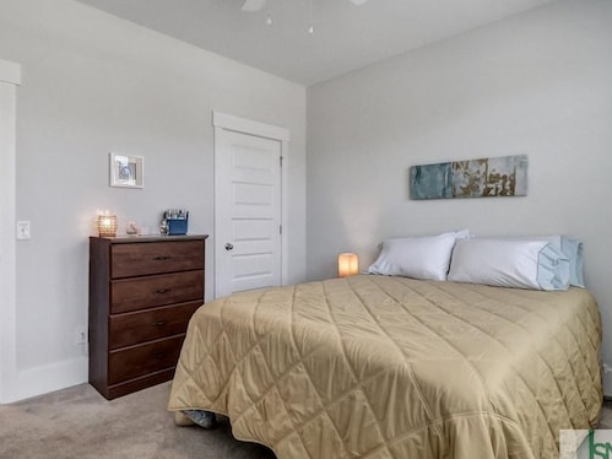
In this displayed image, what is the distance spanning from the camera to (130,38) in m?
2.83

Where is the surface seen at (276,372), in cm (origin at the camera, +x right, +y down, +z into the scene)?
(-13, 60, 156)

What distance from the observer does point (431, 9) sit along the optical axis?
2719mm

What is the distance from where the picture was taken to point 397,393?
120cm

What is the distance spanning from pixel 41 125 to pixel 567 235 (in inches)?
146

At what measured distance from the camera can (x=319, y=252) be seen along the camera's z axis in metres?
4.23

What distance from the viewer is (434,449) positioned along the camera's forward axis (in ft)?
3.61

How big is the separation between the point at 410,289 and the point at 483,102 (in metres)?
1.69

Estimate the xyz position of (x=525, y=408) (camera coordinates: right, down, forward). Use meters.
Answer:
(0.69, 0.56, 1.20)

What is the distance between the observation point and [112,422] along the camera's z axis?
2.09 meters

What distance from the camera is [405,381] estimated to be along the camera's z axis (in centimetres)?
119

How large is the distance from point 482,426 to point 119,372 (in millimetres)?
2249

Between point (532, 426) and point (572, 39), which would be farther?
point (572, 39)

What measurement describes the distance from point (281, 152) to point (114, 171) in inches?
71.6

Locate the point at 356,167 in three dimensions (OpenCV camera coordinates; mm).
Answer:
(520, -650, 3858)

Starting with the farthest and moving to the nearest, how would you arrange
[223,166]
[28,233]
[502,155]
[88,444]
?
[223,166] > [502,155] > [28,233] > [88,444]

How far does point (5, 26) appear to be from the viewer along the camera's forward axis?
228 centimetres

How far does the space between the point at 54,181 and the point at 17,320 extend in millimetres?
958

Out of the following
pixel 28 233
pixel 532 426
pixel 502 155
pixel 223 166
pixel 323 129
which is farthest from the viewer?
pixel 323 129

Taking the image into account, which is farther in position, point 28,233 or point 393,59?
point 393,59

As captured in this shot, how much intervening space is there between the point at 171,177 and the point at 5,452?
206 cm

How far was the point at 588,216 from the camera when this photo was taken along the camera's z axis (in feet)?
8.38

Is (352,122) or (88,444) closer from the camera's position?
(88,444)
